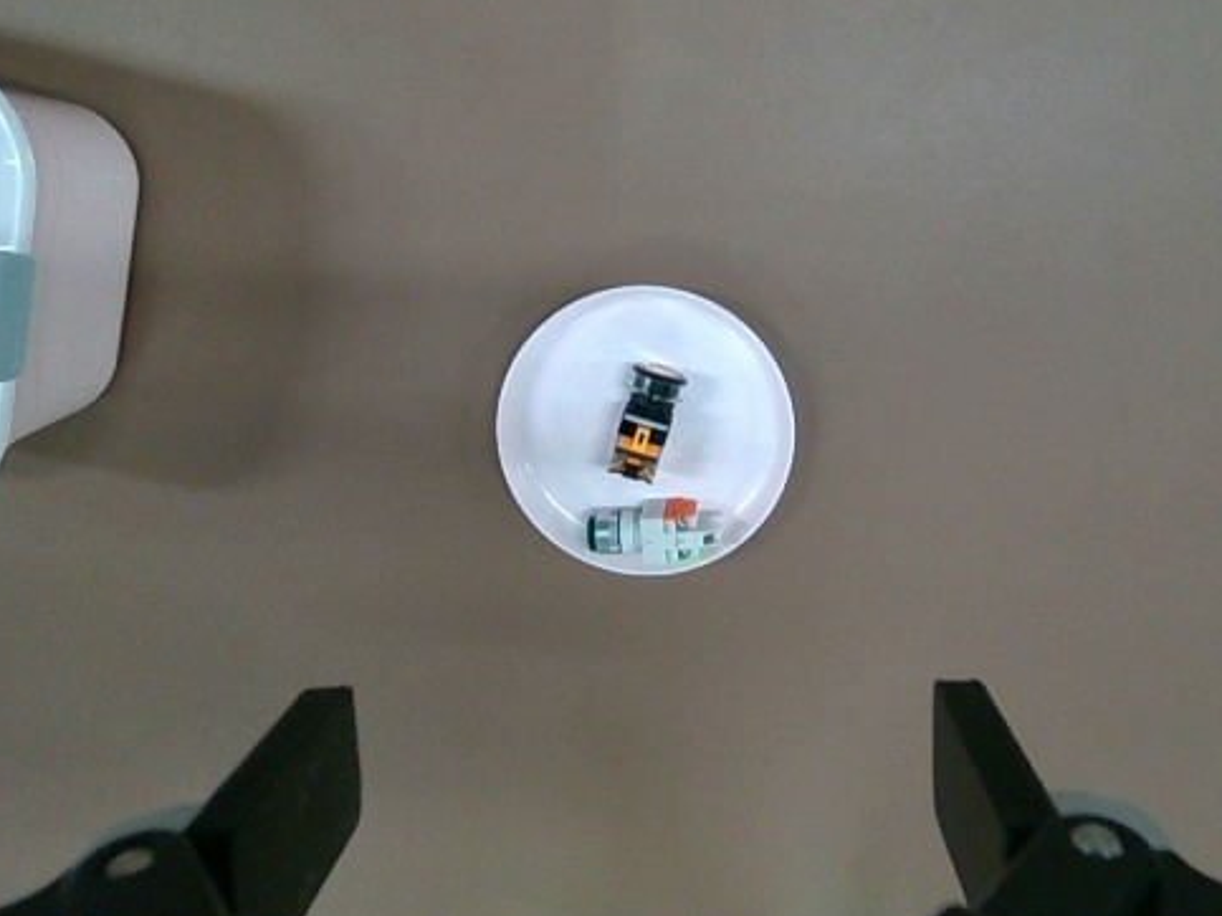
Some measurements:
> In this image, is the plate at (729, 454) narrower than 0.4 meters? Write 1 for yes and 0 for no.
1
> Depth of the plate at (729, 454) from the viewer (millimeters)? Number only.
613
